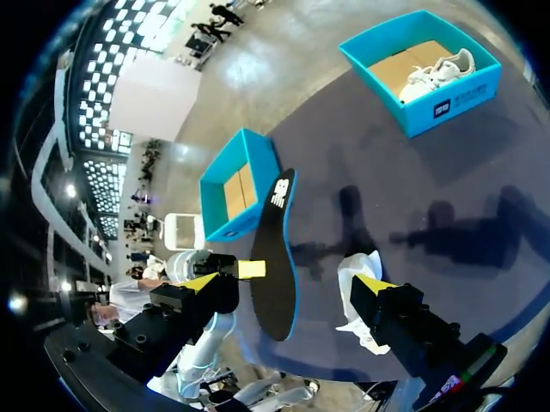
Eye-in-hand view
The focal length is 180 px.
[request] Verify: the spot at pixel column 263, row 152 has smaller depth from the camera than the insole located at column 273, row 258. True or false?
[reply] False
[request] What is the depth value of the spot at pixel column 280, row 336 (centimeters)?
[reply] Depth: 18.9cm.
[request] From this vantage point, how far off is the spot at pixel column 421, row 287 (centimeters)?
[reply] About 31.1cm from the camera.
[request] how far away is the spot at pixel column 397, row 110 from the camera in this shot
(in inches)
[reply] That's 11.4in.
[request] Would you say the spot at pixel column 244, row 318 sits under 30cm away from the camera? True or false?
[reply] False
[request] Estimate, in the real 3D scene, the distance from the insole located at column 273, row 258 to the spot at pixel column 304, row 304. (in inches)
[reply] Roughly 15.0in in a straight line.
